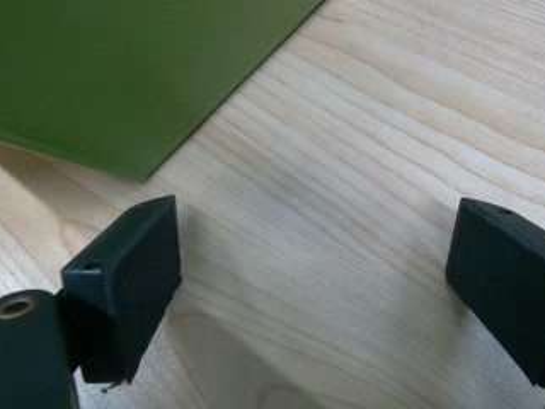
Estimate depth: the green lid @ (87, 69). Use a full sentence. The depth of the green lid @ (87, 69) is 8.0 centimetres.
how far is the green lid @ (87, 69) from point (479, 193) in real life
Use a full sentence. The vector from point (479, 193) to the green lid @ (87, 69) has a length of 11.3 centimetres.
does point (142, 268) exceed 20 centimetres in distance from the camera No
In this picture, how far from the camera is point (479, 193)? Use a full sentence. From the lens, point (479, 193) is about 11.4 centimetres away.
